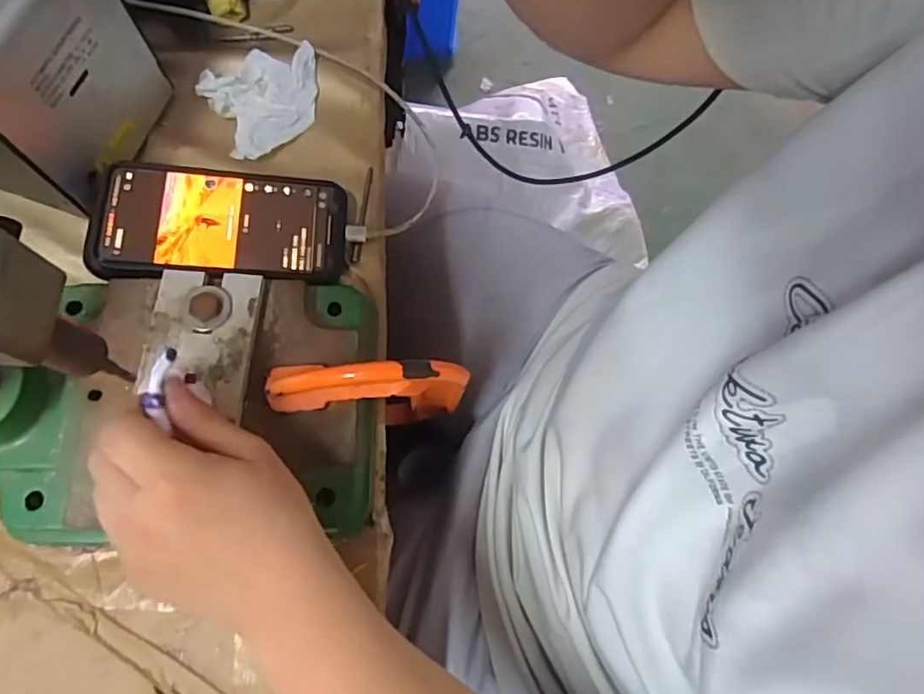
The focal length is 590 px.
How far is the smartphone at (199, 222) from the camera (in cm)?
41.2
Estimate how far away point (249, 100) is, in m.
0.453
